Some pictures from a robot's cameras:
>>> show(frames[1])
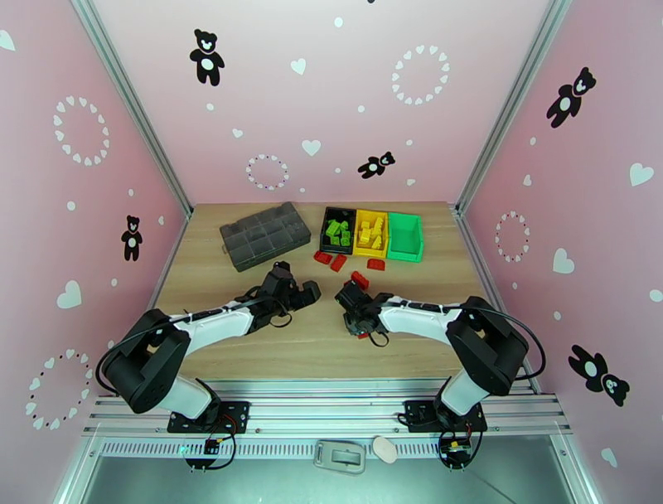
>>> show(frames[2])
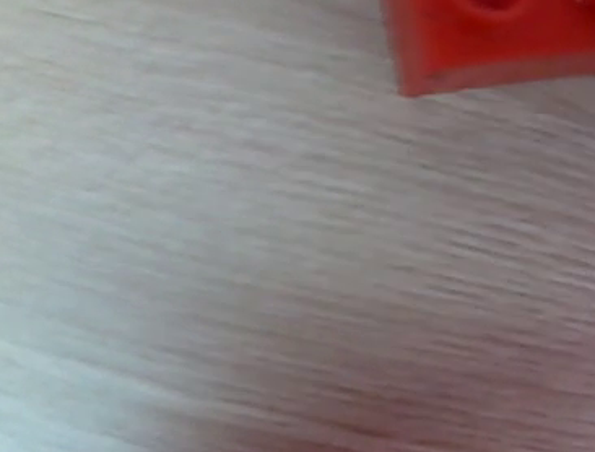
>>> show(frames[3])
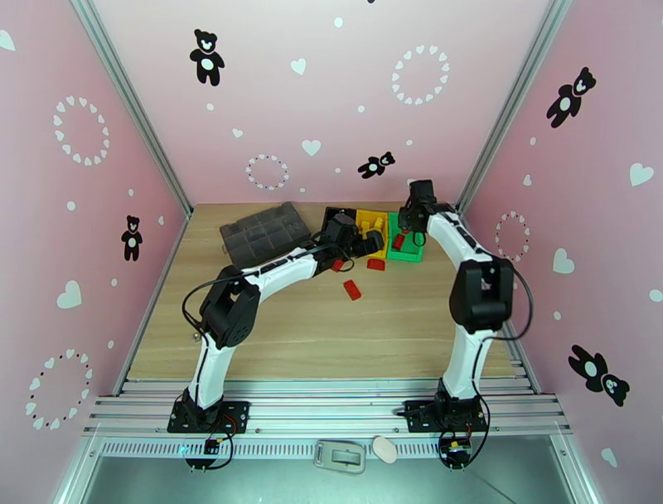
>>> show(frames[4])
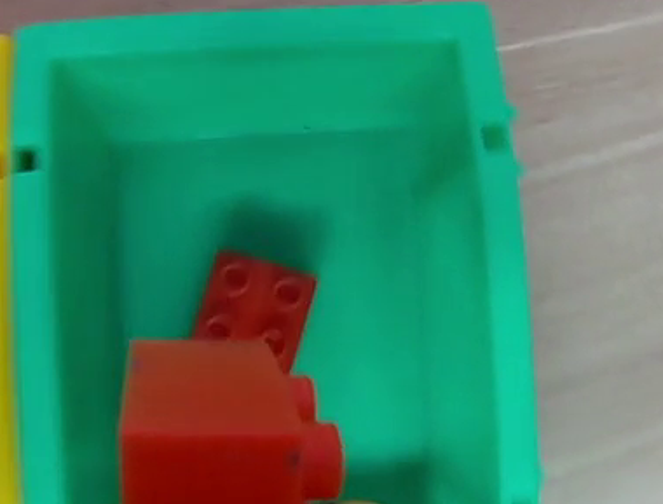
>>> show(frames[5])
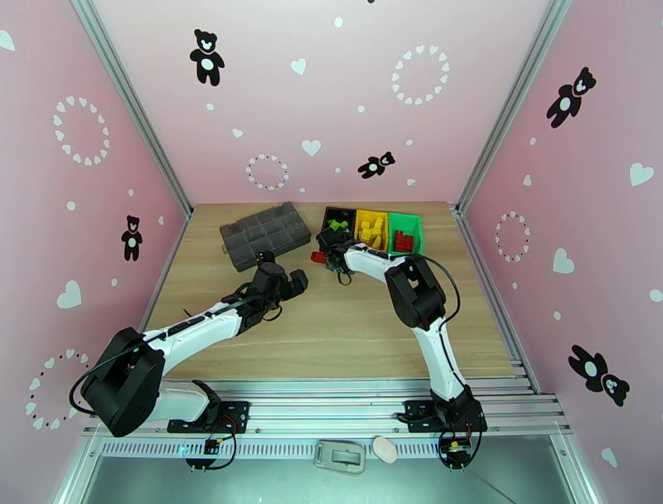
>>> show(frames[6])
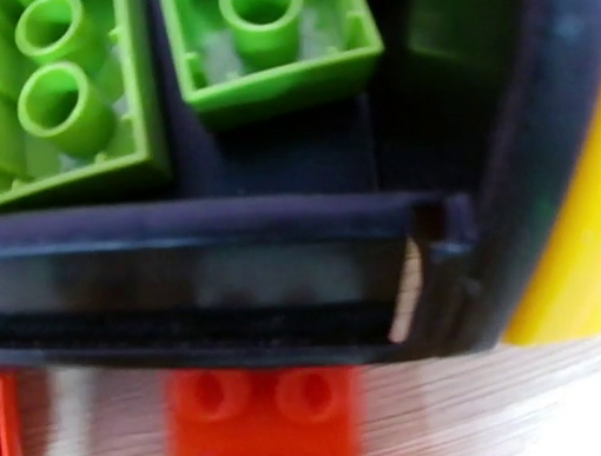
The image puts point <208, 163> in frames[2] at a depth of 8.7 cm.
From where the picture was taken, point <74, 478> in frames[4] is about 16.2 cm away.
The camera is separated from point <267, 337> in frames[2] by 8.7 cm.
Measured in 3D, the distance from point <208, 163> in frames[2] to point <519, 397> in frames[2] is 5.2 cm.
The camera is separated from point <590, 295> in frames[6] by 5.7 cm.
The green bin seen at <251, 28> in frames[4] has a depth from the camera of 17.0 cm.
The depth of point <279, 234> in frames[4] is 24.1 cm.
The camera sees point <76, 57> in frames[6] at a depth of 7.9 cm.
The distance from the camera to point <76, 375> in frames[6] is 9.3 cm.
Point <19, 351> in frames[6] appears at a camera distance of 6.1 cm.
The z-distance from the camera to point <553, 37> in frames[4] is 25.8 cm.
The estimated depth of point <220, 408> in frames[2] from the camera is 8.8 cm.
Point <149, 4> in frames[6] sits 9.5 cm from the camera.
